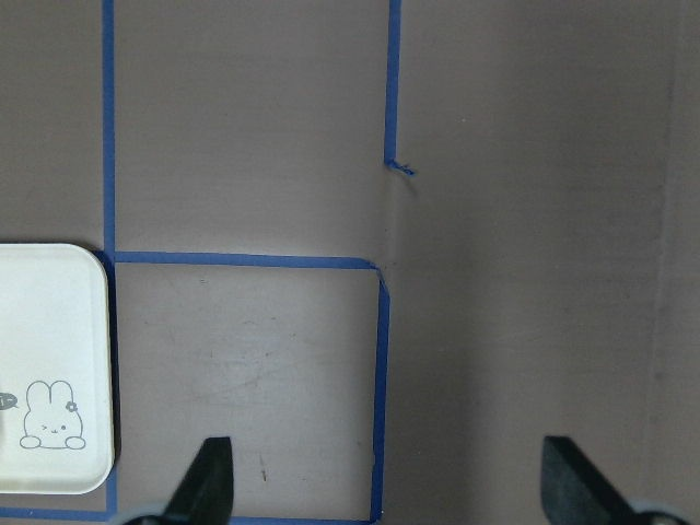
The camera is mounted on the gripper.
Camera-to-surface at column 510, row 430 range? Answer in a sentence.
Answer: It's about 453mm away.
Along the viewing direction, how far away is the surface at column 683, row 304? Answer in a sentence.
Answer: I'd say 444mm.
Along the viewing direction, how far away is the surface at column 467, row 403? Answer in a sentence.
Answer: The surface at column 467, row 403 sits about 451mm away.
how far away is the surface at column 608, row 153 from the camera in this shot
Tell me briefly.
Answer: Roughly 432mm from the viewpoint.
What is the distance between the camera and the surface at column 277, row 213? Answer in a sentence.
Answer: It's roughly 437mm from the lens.
